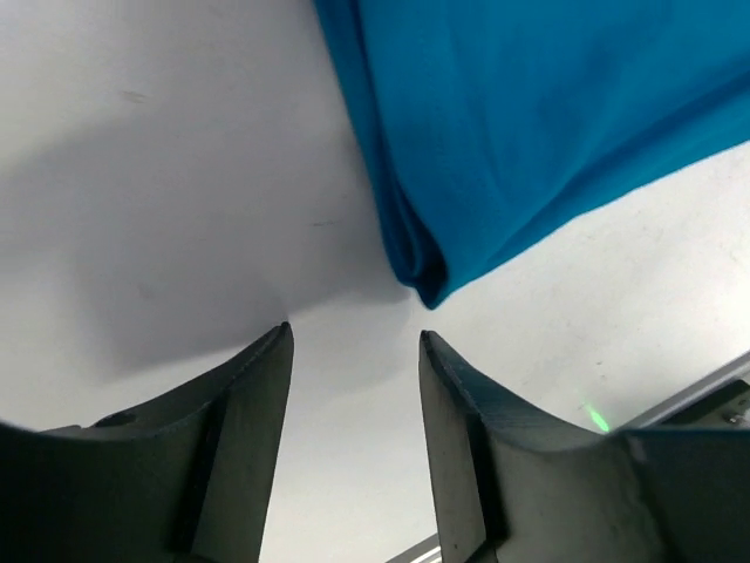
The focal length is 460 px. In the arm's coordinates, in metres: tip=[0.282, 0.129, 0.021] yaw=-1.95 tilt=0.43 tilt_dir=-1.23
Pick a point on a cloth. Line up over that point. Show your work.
Cloth: at (506, 116)
Where the gripper would land: (342, 312)
Gap right in the picture ≈ 0.052 m
Gap up in the picture ≈ 0.063 m
Picture right, in the arm's axes = (cos(yaw), sin(yaw)) = (cos(-1.95), sin(-1.95)) = (-0.370, -0.929)
Picture up, in the arm's axes = (-sin(yaw), cos(yaw)) = (0.929, -0.370)
Move = gap right × picture right + gap up × picture up = 0.052 × (-0.370, -0.929) + 0.063 × (0.929, -0.370) = (0.039, -0.072) m
Goal = tip + move = (0.282, 0.129) + (0.039, -0.072) = (0.321, 0.057) m
Length of the move = √(0.039² + (-0.072)²) = 0.082 m
Already lined up (within 0.02 m)? 0.082 ≥ 0.02, so no
